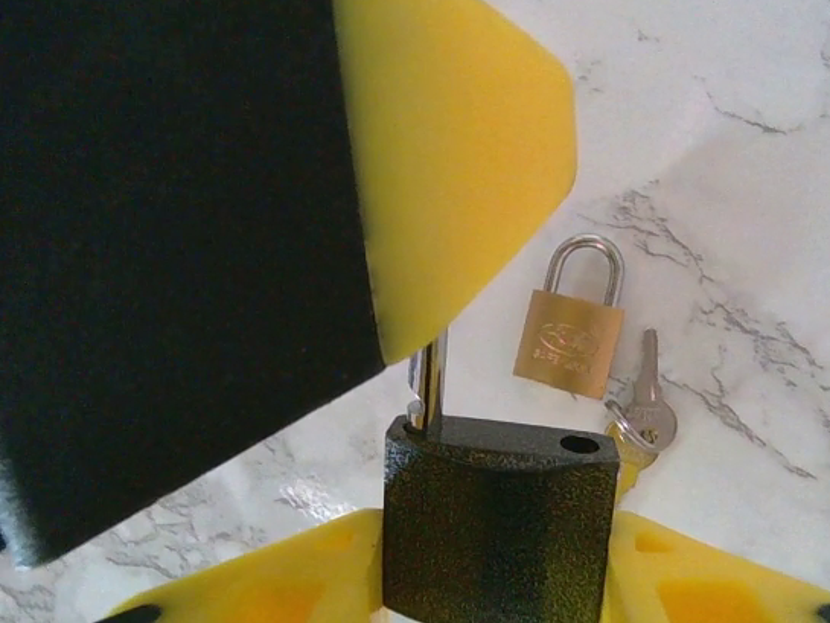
the small brass padlock at (567, 337) distance along gripper axis (centimeters) = 7
the small brass padlock at (567, 337) horizontal side vs hand = right
the black padlock at (503, 555) depth value (centimeters) = 8
